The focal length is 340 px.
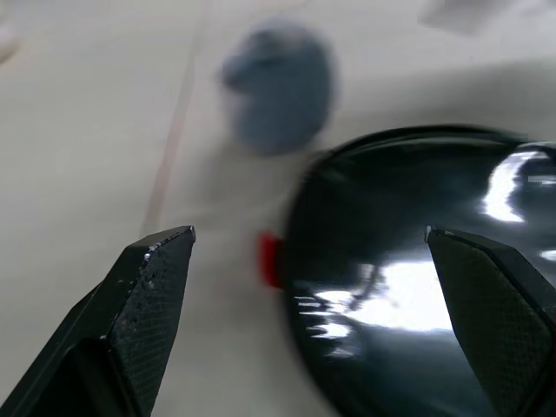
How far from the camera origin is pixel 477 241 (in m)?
0.08

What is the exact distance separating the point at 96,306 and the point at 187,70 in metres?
0.28

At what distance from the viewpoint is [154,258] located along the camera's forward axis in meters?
0.07

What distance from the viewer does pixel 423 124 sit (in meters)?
0.22

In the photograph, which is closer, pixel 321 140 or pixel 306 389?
pixel 306 389

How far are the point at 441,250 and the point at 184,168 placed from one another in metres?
0.17

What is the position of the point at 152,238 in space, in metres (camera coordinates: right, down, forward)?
(-0.031, 0.007, 0.085)

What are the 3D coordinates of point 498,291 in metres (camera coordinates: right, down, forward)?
(0.045, 0.016, 0.069)

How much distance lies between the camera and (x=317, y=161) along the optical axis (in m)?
0.20

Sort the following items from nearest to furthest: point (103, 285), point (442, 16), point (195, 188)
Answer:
point (103, 285) < point (195, 188) < point (442, 16)

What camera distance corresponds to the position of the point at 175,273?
0.276ft

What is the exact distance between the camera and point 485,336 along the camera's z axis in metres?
0.07

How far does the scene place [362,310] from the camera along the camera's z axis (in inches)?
5.28

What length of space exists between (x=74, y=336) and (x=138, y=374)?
0.60 inches

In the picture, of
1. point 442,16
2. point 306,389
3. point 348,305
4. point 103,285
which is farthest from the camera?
point 442,16

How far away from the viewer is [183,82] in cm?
28.8

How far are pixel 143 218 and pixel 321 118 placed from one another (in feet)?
0.43

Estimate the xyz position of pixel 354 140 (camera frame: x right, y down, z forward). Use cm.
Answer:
(4.9, -4.5, 21.6)

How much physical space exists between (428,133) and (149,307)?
0.619 feet

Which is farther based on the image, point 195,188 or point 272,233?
point 195,188

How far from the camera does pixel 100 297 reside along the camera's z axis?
6.2 centimetres

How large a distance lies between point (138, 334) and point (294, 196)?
0.13 m

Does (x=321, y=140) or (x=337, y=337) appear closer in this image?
(x=337, y=337)
